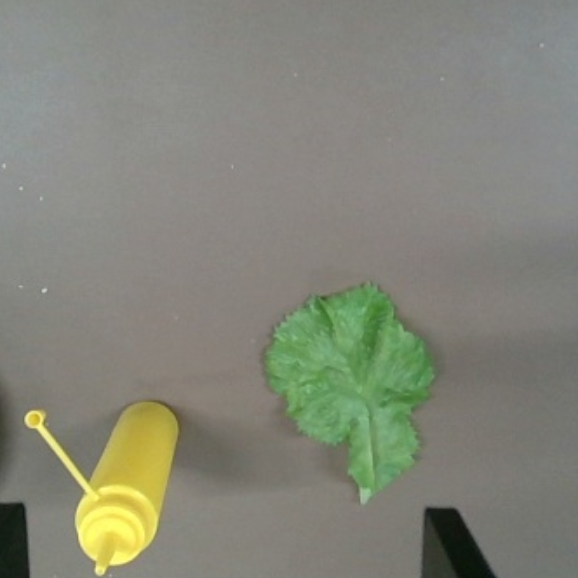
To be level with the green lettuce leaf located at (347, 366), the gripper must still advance 33.6 centimetres.
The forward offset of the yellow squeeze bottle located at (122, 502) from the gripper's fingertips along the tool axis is 20.9 centimetres.
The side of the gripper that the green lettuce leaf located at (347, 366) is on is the right.
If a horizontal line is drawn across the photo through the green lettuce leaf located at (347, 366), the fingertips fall below it.
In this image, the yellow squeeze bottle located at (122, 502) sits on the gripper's left.
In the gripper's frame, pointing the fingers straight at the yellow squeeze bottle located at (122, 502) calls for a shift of 7.4 centimetres left and 9.3 centimetres down.
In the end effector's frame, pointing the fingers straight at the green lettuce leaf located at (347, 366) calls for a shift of 6.7 centimetres right and 4.6 centimetres down.
